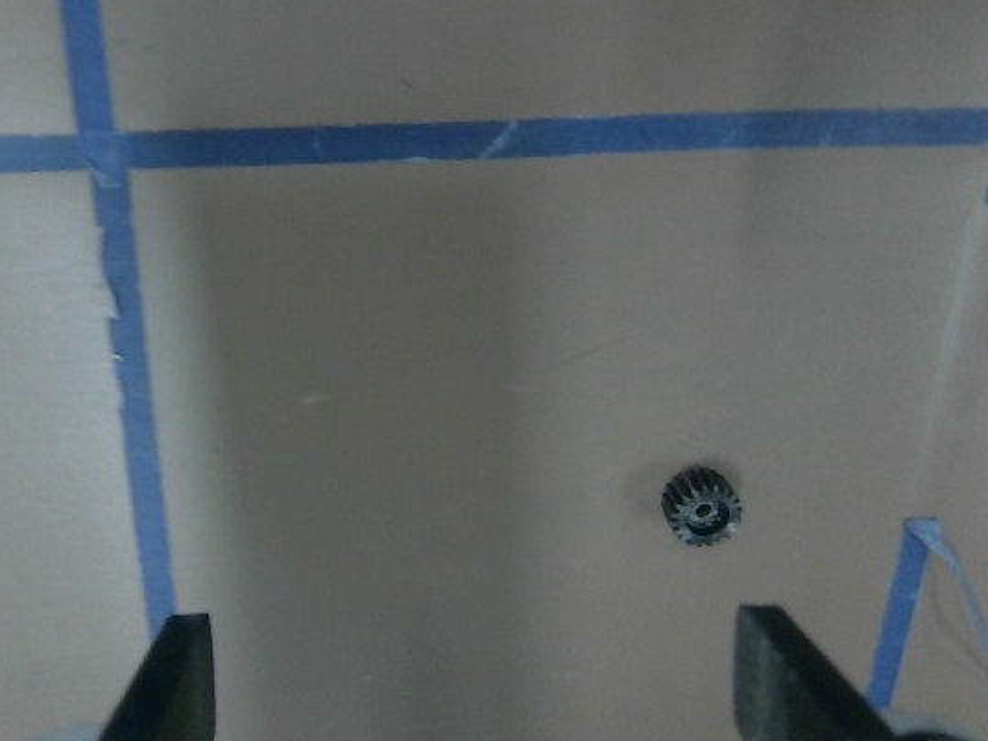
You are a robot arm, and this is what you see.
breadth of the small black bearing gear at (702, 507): 0.02 meters.
